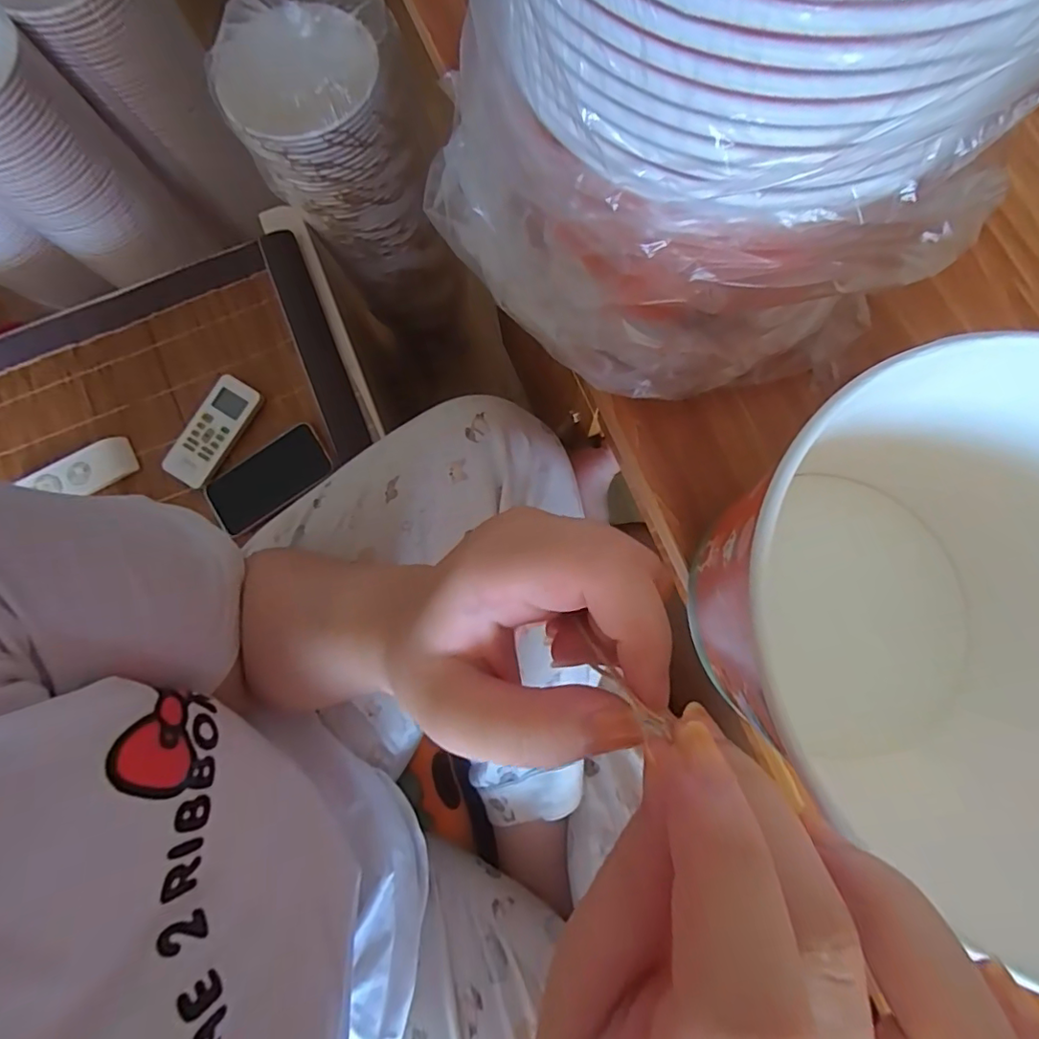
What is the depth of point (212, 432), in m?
0.63
